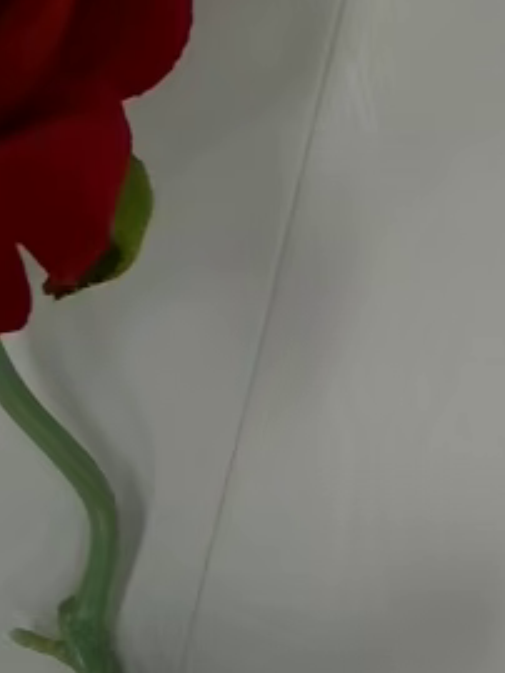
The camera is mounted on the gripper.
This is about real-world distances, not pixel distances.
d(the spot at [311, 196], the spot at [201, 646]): 7.3 cm
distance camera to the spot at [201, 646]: 15.6 cm
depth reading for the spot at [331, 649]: 15.3 cm
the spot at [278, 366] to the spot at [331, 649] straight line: 4.7 cm
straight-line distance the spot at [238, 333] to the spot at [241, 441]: 1.6 cm
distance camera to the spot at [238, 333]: 13.9 cm
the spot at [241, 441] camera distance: 14.4 cm
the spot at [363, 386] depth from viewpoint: 13.9 cm
